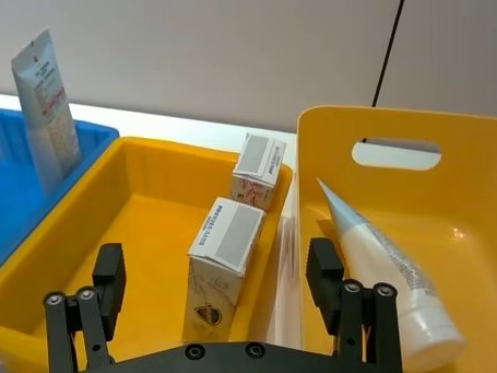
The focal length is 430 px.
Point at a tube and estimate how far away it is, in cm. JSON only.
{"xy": [433, 341], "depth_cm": 28.9}
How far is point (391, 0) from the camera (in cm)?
44.9
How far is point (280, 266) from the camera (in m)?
0.378
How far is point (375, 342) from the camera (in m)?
0.137
